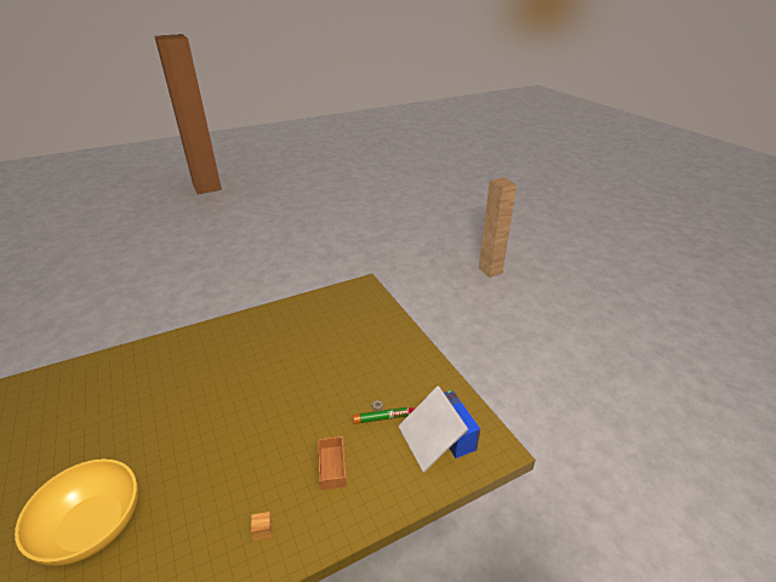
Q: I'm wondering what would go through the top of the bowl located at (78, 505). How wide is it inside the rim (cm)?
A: 14
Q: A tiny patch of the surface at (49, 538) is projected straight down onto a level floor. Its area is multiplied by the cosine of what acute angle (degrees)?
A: 34
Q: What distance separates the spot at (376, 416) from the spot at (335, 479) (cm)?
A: 14
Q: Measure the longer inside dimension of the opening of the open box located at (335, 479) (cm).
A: 7
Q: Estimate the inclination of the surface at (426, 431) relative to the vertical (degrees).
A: 46
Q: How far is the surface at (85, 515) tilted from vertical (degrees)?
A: 90
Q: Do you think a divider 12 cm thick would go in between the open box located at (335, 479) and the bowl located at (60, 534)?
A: Yep
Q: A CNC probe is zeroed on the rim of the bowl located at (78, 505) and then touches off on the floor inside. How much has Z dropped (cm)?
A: 4
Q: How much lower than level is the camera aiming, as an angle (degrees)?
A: 36
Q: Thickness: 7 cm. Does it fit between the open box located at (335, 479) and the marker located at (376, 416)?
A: Nope
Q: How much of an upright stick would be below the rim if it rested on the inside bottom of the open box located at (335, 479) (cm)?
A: 2
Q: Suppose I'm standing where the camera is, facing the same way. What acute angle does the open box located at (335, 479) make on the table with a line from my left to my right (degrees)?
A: 82
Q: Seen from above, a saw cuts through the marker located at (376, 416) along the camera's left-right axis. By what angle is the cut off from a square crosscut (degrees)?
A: 80
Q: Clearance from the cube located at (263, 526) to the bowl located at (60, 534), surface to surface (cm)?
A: 16
